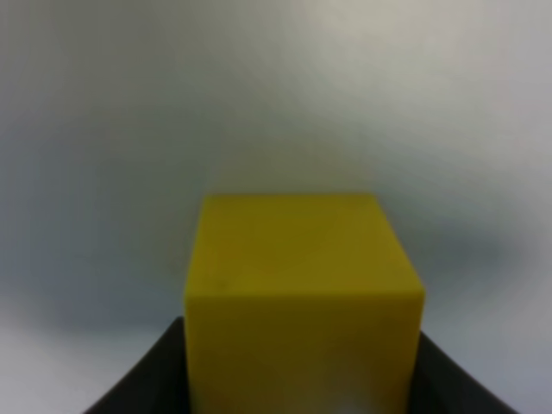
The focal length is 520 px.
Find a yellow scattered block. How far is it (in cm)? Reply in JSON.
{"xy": [302, 294], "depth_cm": 8.8}
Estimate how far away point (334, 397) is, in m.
0.100
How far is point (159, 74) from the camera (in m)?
0.108
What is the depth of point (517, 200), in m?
0.124
